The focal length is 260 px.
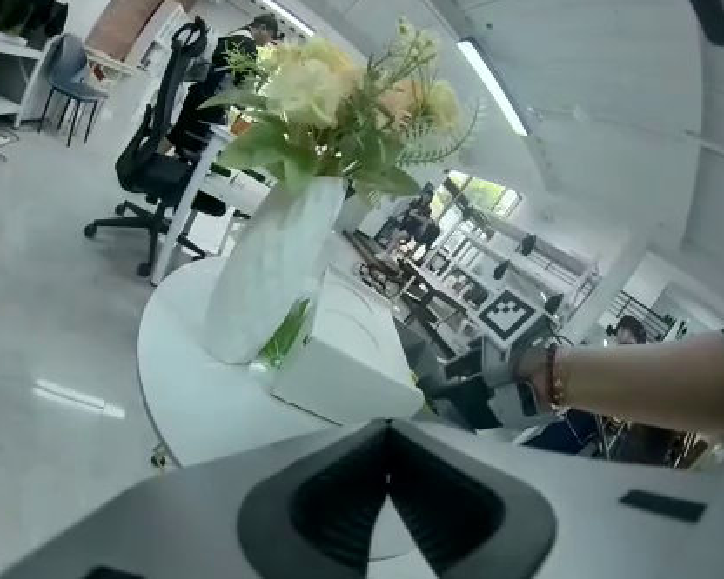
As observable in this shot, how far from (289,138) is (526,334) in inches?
11.86

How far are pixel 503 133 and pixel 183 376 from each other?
13.433ft

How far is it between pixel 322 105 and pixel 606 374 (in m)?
0.362

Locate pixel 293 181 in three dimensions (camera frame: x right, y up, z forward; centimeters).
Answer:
(-4.6, 7.1, 16.4)

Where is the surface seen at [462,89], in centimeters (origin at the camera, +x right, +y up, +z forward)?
(126.4, 262.3, 276.8)

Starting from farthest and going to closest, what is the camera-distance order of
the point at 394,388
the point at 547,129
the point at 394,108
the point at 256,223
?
the point at 547,129, the point at 394,388, the point at 256,223, the point at 394,108

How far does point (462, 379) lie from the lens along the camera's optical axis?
30.0 cm

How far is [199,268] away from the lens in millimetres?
330

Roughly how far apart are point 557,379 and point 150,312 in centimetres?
43.9

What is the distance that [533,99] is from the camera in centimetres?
205.7

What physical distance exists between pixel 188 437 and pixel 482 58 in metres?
2.821

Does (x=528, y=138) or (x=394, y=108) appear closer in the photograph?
(x=394, y=108)

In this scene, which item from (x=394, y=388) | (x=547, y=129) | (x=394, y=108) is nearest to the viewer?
(x=394, y=108)

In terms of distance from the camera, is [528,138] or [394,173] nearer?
[394,173]

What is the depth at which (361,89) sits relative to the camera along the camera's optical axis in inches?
5.57

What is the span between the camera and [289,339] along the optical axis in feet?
1.008

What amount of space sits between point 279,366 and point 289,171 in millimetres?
211

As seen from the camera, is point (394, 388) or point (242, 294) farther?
point (394, 388)

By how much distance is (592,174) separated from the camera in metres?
2.290

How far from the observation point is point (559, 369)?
0.815 ft

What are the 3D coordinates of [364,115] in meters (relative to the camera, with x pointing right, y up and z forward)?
(0.000, 0.110, 0.148)

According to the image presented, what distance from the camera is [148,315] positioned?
217 mm

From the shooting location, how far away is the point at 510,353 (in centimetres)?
26.0
